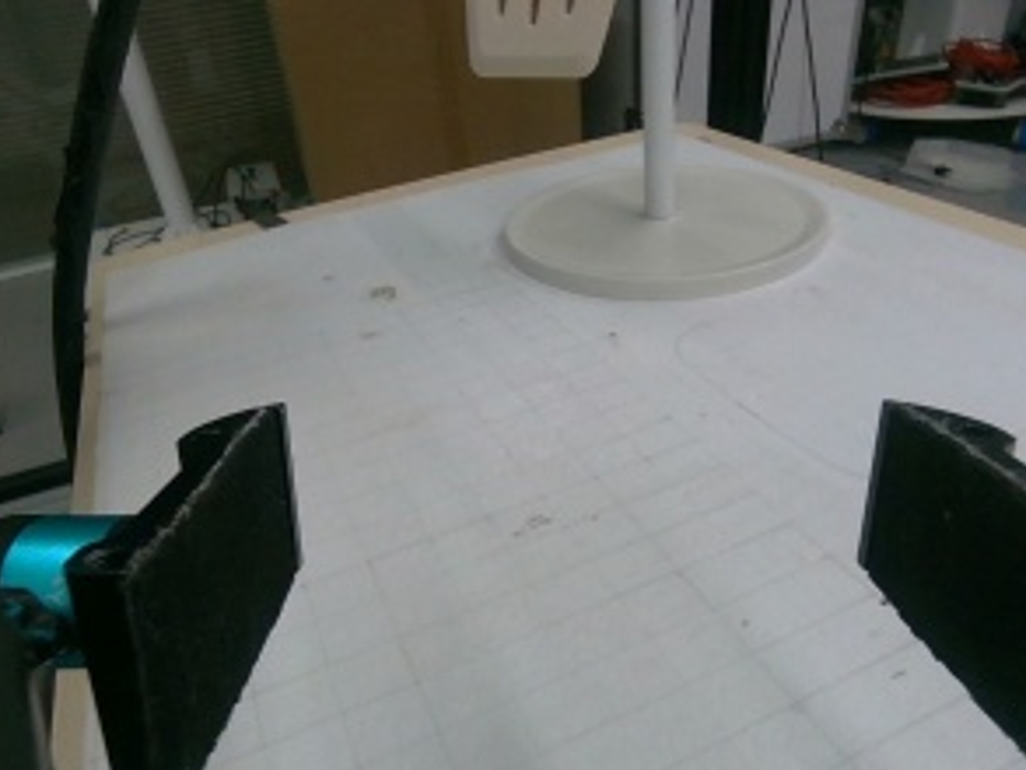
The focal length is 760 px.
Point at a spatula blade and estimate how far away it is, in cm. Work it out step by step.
Location: (541, 36)
Edge pixels: (467, 40), (604, 40)
Span in the image = 604 - 467 = 137 px
Physical span ≈ 6.7 cm
Depth = focal length · physical span / span in the image = 760 · 6.7 / 137 = 37.2 cm
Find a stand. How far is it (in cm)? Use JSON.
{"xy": [670, 225], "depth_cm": 48.3}
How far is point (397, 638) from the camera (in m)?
0.24
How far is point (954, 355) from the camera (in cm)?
34.1
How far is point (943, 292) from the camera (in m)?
0.39
